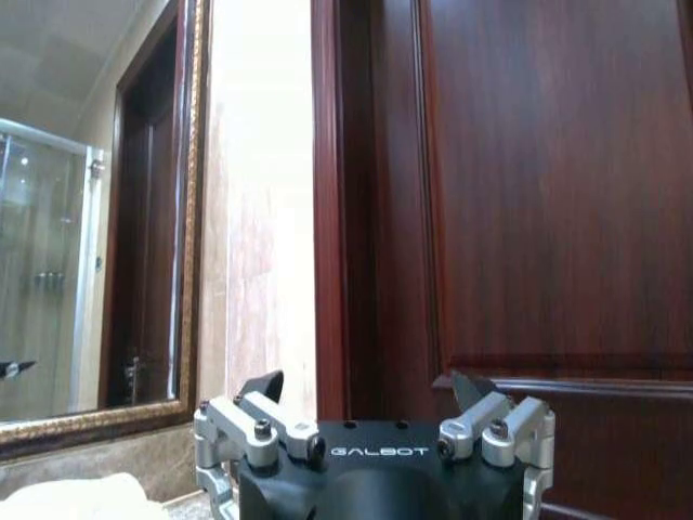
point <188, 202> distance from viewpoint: 93.7 centimetres
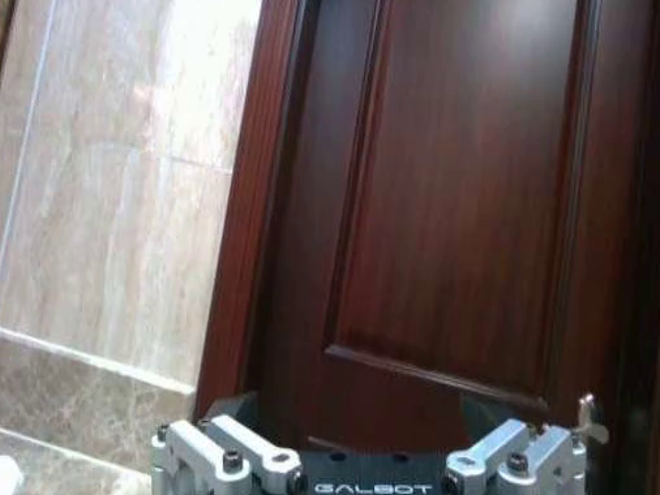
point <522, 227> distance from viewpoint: 83.2 centimetres
